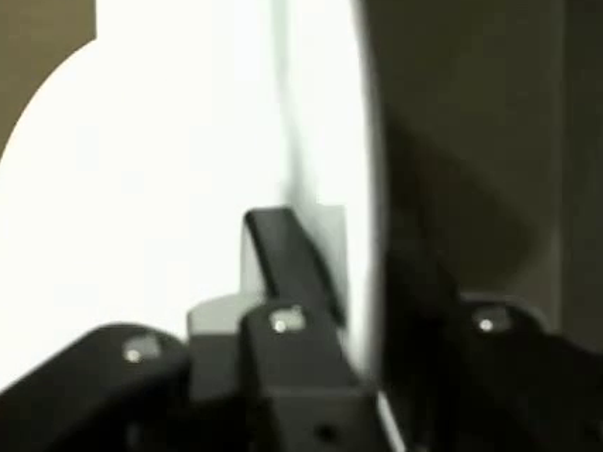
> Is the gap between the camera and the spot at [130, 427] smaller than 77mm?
No.
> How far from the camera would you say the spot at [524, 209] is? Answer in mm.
~267mm.
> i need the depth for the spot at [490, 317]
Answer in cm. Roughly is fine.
~14cm.
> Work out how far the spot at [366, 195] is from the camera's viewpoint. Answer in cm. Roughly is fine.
~14cm.
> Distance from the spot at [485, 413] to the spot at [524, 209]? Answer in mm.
~151mm.
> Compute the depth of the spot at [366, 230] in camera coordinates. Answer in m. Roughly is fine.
~0.14m.
